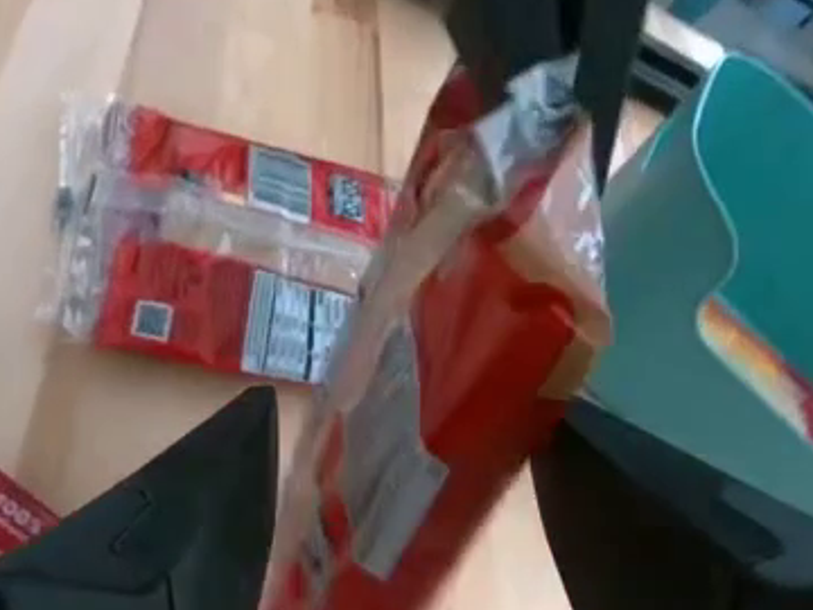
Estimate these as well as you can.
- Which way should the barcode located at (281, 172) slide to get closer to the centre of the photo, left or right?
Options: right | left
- right
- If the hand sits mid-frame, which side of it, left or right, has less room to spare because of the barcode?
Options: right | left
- left
